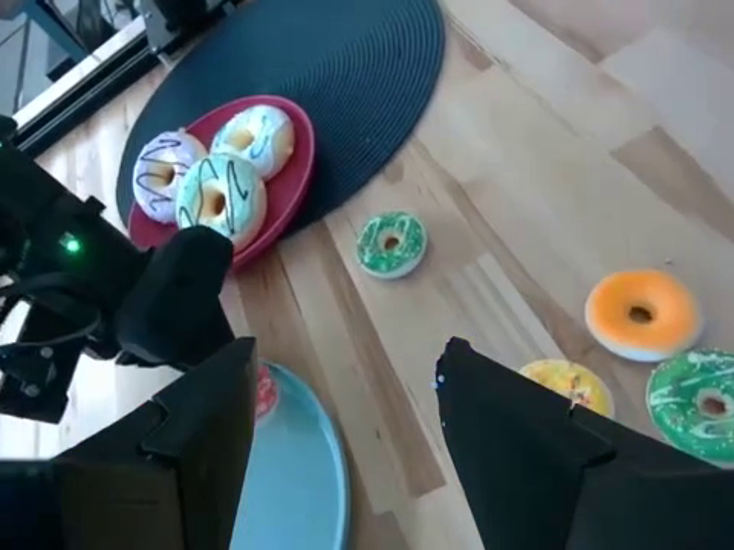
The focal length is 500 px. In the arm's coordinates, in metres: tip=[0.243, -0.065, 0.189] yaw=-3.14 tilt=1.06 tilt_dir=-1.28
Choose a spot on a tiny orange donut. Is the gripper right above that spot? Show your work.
Tiny orange donut: at (644, 318)
Going straight down, the gripper lands at: (506, 521)
Gap right in the image ≈ 0.089 m
Gap up in the image ≈ 0.083 m
Image right, in the arm's axes = (cos(yaw), sin(yaw)) = (cos(-3.14), sin(-3.14)) = (-1.000, -0.002)
Image up, in the arm's axes = (-sin(yaw), cos(yaw)) = (0.002, -1.000)
Move = gap right × image right + gap up × image up = 0.089 × (-1.000, -0.002) + 0.083 × (0.002, -1.000) = (-0.089, -0.083) m
Goal = tip + move = (0.243, -0.065) + (-0.089, -0.083) = (0.154, -0.148) m
Distance to move = √((-0.089)² + (-0.083)²) = 0.122 m
Lined up (within 0.02 m)? 0.122 ≥ 0.02, so no
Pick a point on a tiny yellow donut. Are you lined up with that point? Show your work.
Tiny yellow donut: at (558, 375)
Going straight down, the gripper lands at: (506, 521)
Gap right in the image ≈ 0.043 m
Gap up in the image ≈ 0.060 m
Image right, in the arm's axes = (cos(yaw), sin(yaw)) = (cos(-3.14), sin(-3.14)) = (-1.000, -0.002)
Image up, in the arm's axes = (-sin(yaw), cos(yaw)) = (0.002, -1.000)
Move = gap right × image right + gap up × image up = 0.043 × (-1.000, -0.002) + 0.060 × (0.002, -1.000) = (-0.043, -0.060) m
Goal = tip + move = (0.243, -0.065) + (-0.043, -0.060) = (0.200, -0.125) m
Distance to move = √((-0.043)² + (-0.060)²) = 0.074 m
Lined up (within 0.02 m)? 0.074 ≥ 0.02, so no
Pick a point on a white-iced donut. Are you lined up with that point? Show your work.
White-iced donut: at (256, 136)
Going straight down, the gripper lands at: (506, 521)
Gap right in the image ≈ -0.133 m
Gap up in the image ≈ 0.311 m
Image right, in the arm's axes = (cos(yaw), sin(yaw)) = (cos(-3.14), sin(-3.14)) = (-1.000, -0.002)
Image up, in the arm's axes = (-sin(yaw), cos(yaw)) = (0.002, -1.000)
Move = gap right × image right + gap up × image up = -0.133 × (-1.000, -0.002) + 0.311 × (0.002, -1.000) = (0.134, -0.311) m
Goal = tip + move = (0.243, -0.065) + (0.134, -0.311) = (0.377, -0.376) m
Distance to move = √(0.134² + (-0.311)²) = 0.339 m
Lined up (within 0.02 m)? 0.339 ≥ 0.02, so no
